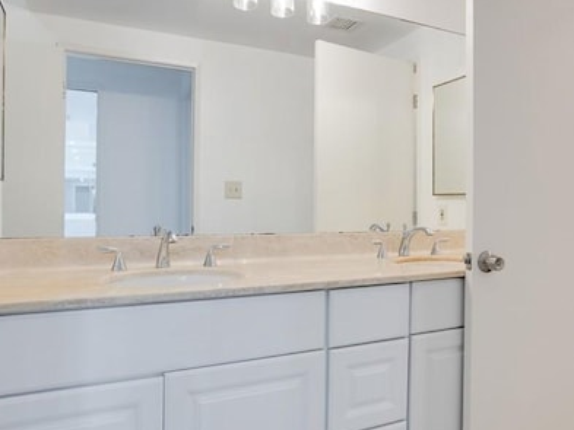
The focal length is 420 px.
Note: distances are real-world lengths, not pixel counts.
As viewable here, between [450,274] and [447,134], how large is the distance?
100 centimetres

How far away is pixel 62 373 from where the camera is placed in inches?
39.9

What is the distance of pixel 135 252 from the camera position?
1.60 meters

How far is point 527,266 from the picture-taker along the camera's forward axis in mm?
1451

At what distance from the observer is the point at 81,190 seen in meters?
1.59

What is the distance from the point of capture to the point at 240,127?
182 centimetres

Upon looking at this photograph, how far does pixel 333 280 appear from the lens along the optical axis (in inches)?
49.8

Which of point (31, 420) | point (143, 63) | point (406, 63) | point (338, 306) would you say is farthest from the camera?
point (406, 63)

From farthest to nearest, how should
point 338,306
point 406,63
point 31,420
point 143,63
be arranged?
point 406,63, point 143,63, point 338,306, point 31,420

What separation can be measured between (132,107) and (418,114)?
1.39m

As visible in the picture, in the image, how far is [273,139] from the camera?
1868 mm

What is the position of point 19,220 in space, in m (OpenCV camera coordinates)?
(-0.90, 0.02, 1.50)

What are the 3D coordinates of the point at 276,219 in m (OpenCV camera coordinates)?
(-0.04, 0.02, 1.84)

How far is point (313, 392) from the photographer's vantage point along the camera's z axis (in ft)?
4.11

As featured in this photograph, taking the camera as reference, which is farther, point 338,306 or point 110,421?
point 338,306

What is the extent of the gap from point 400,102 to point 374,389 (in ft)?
4.72

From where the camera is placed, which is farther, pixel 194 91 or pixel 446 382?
pixel 194 91

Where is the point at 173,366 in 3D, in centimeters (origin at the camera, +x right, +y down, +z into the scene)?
(-29, 39, 110)

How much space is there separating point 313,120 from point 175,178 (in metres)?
0.67

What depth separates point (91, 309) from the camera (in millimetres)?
1036

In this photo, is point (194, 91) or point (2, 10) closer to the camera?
point (2, 10)

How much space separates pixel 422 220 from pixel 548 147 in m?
0.79

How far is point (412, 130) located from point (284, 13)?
876mm
